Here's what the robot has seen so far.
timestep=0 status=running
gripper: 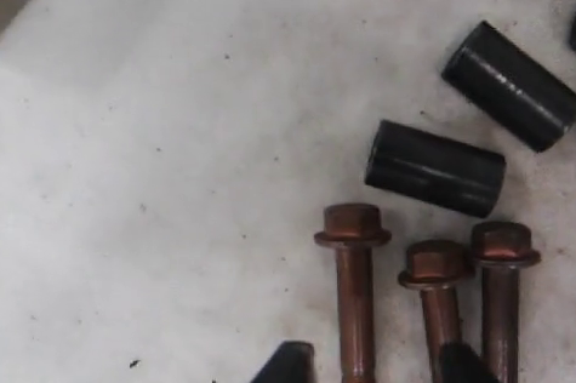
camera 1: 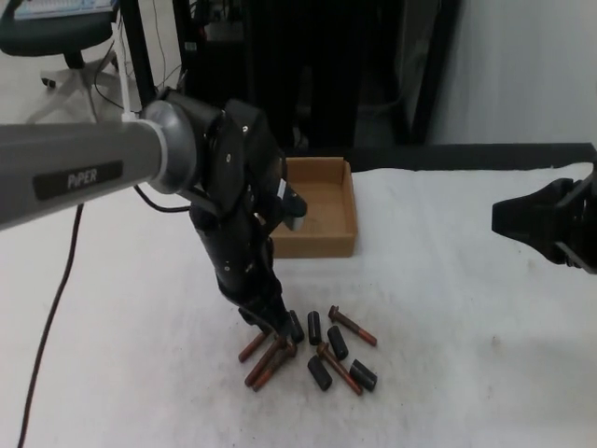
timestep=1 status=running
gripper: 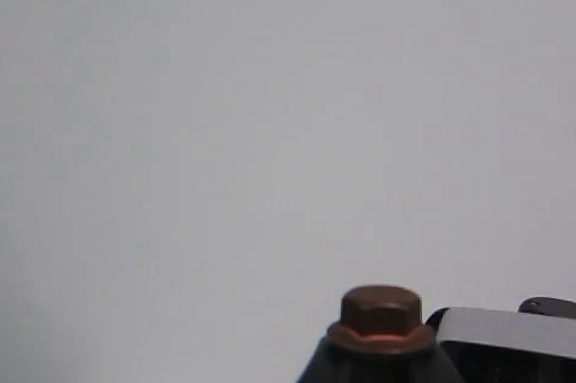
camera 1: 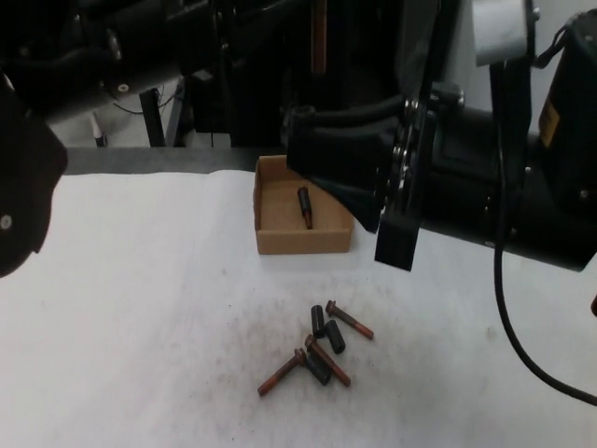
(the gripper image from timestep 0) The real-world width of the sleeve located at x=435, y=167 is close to 1.7 centimetres.
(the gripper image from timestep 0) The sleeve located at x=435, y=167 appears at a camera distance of 15.0 centimetres.
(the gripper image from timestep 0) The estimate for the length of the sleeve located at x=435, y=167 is 3.4 centimetres.
